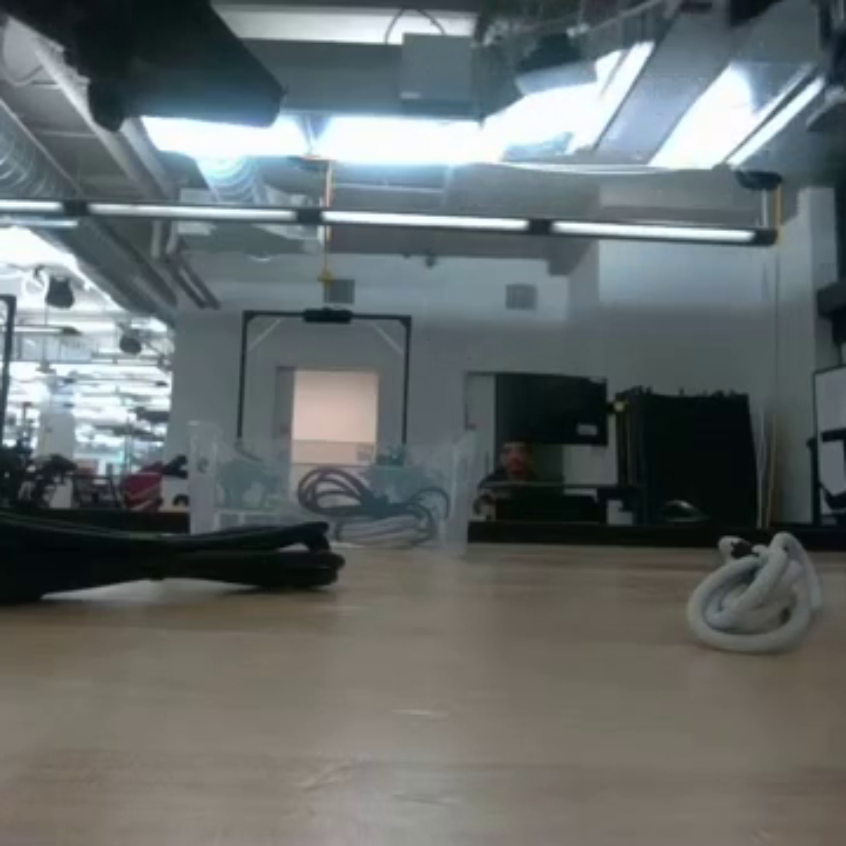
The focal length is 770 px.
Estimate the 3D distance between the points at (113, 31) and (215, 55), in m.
0.048
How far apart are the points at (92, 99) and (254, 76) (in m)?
0.107
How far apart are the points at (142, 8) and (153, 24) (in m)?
0.009
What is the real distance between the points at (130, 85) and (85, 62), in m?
0.025
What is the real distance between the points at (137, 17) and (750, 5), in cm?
26.3
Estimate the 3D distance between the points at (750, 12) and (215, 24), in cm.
24.1
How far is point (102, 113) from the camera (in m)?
0.437
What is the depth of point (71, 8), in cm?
35.2
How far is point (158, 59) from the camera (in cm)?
35.6
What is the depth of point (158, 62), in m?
0.356
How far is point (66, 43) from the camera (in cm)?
37.1
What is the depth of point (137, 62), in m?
0.355
